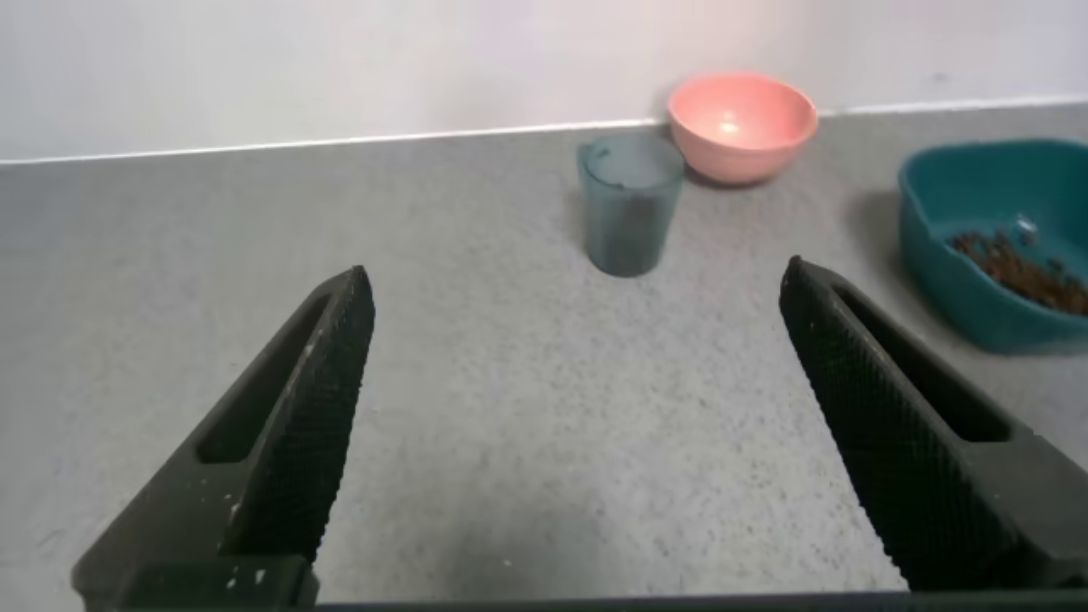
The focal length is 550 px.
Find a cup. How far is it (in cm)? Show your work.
Location: (629, 162)
Opposite edges: (630, 135), (630, 276)
Size in the image = 276 - 135 = 141 px
Real size ≈ 12.6 cm
Depth = focal length × real size / size in the image = 550 × 12.6 / 141 = 49.1 cm
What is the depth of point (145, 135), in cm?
68.6
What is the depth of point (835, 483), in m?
0.38
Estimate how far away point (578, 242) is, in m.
0.55
